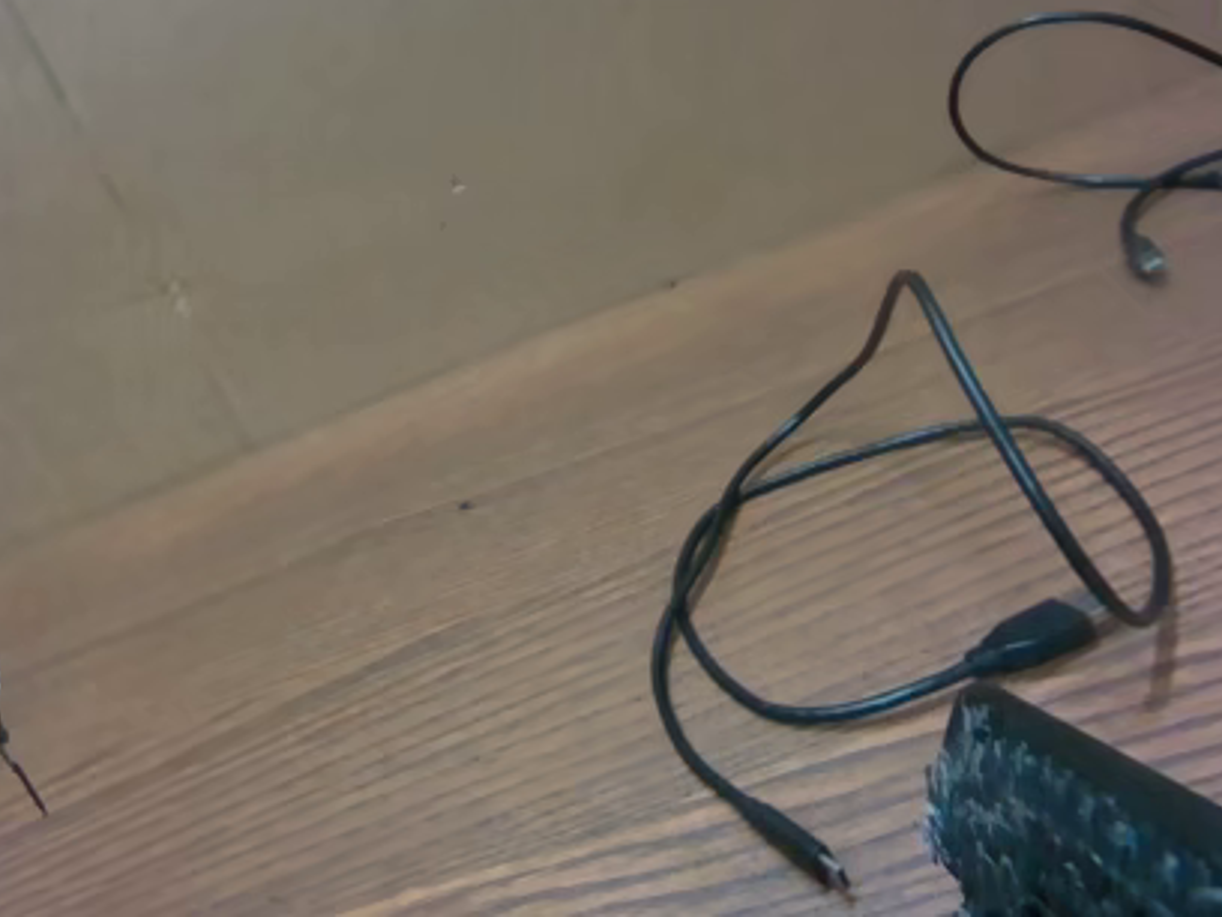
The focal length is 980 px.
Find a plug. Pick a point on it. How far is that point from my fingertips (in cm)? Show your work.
Where the fingertips would meet: at (468, 730), depth ≈ 9.5 cm
Plug: at (1049, 630), depth ≈ 28.5 cm
Ahead = object depth - fingertip depth = 28.5 - 9.5 = 19.0 cm
Right of the fingertips ≈ 17.2 cm
Down from the fingertips ≈ 4.1 cm
Straight-line distance = √(ahead² + right² + down²) = √(19.0² + 17.2² + 4.1²) = 26.0 cm
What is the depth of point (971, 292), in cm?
47.5
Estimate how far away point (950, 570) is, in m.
0.33
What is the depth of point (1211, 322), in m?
0.39
